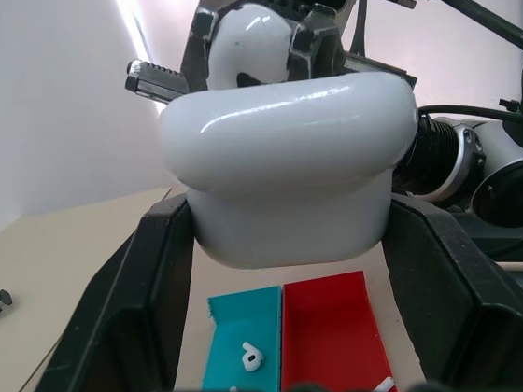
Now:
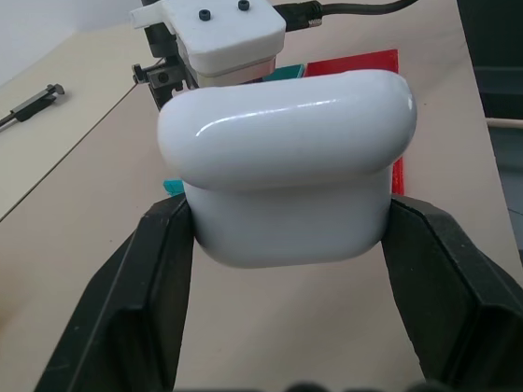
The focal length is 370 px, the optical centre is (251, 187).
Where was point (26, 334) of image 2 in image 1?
out of view
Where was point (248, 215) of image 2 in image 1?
moved
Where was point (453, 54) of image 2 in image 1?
hidden
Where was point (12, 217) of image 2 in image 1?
out of view
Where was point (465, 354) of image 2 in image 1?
on the gripper
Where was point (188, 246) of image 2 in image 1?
on the gripper
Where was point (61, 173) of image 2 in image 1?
out of view
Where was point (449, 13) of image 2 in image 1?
hidden
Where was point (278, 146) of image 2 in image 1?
moved
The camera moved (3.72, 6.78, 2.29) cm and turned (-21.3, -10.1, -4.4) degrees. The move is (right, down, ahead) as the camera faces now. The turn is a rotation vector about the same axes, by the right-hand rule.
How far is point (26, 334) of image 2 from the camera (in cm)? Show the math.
In image 1: out of view, so can't triangulate
Depth: about 21.4 cm
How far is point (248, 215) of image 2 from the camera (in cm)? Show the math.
In image 1: it moved, so can't triangulate
Depth: about 8.6 cm
